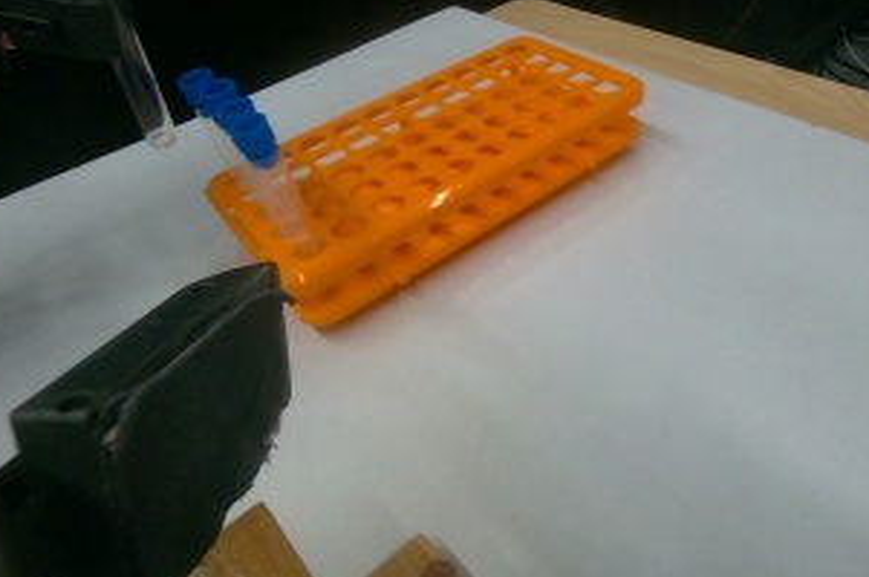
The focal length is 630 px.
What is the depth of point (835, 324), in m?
0.288
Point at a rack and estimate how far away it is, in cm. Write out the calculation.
Pixel: (489, 137)
Edge pixels: (258, 259), (635, 78)
Size in the image = √((635 − 258)² + (259 − 78)²) = 418 px
Real size ≈ 24.0 cm
Depth = focal length × real size / size in the image = 630 × 24.0 / 418 = 36.2 cm
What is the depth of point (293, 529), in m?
0.246
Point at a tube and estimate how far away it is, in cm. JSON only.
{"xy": [128, 50], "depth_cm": 26.2}
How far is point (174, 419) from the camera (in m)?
0.063
